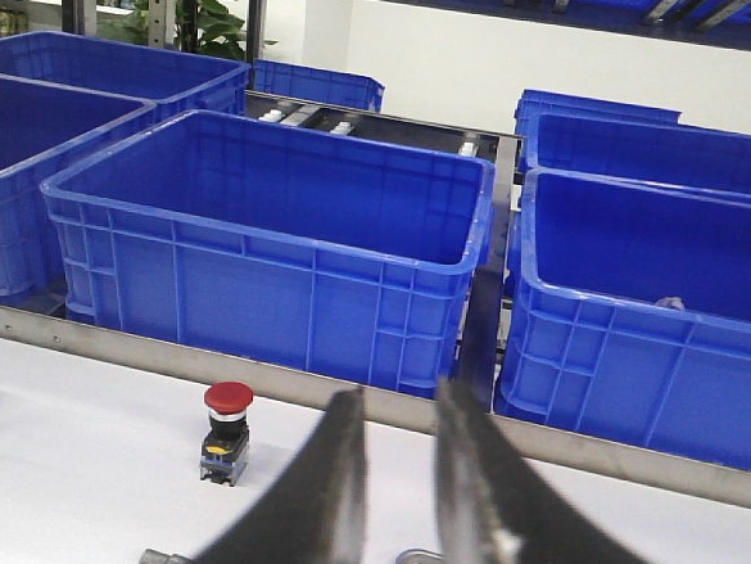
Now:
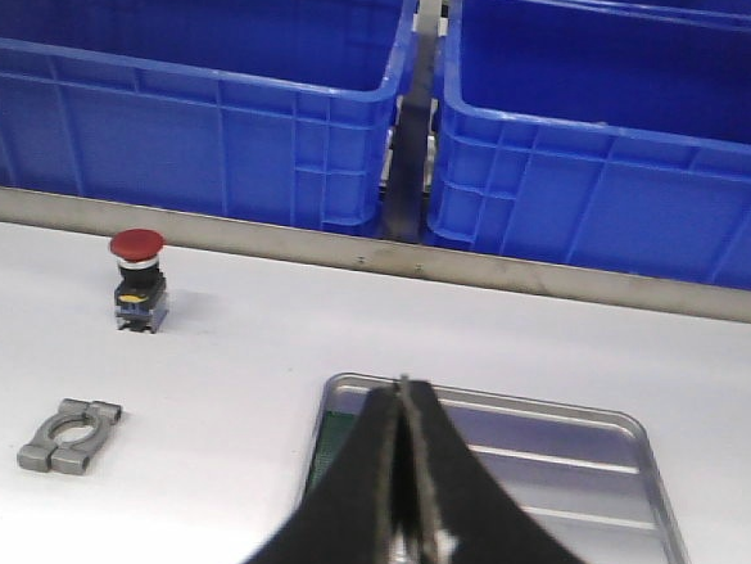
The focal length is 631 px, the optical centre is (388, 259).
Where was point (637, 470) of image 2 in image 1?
out of view
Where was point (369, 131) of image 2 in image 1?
[449, 300]
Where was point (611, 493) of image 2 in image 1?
out of view
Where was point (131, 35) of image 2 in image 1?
[236, 197]
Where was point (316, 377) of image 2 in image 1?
[387, 550]
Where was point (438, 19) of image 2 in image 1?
[510, 188]
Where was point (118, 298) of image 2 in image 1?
[205, 448]
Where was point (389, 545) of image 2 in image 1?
on the gripper
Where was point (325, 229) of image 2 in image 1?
[400, 390]
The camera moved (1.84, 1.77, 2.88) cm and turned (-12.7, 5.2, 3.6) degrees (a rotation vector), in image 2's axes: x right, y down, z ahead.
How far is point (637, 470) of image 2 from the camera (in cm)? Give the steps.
Match in image 1: out of view, so can't triangulate
Depth: about 43.6 cm
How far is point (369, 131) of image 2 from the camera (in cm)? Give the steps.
Match in image 1: (449, 300)
Lens distortion: small
Without the rotation = (449, 300) rotated by (12.7, -5.2, -3.6) degrees = (390, 157)
Disparity in y = 157 - 131 = 26 px
Pixels from centre = 157 - 259 = -102 px
Depth = (focal length * move down - pixels from centre * move ahead) / disparity = (631 * 1.77 - (-102) * 2.88) / 26 = (1116.87 - (-293.76)) / 26 = 1410.63 / 26 = 54.3 cm
